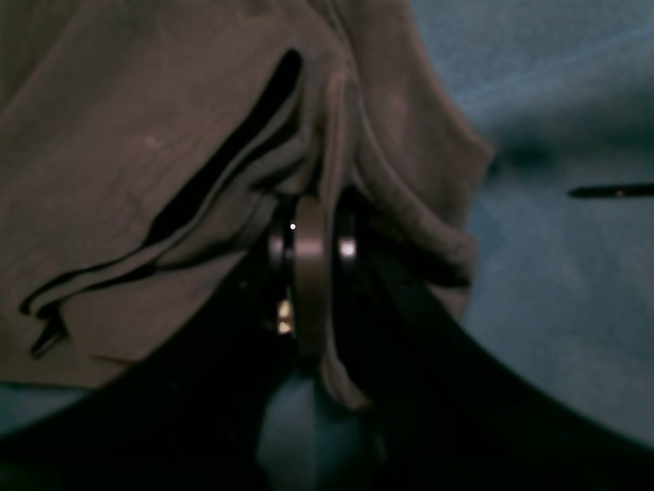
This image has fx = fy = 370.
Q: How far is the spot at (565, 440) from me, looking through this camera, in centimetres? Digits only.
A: 5
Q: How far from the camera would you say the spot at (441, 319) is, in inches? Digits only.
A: 3
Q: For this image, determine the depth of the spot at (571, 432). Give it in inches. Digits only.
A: 2
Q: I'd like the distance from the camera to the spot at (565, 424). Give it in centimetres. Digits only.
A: 5
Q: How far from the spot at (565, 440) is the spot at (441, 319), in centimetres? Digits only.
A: 3
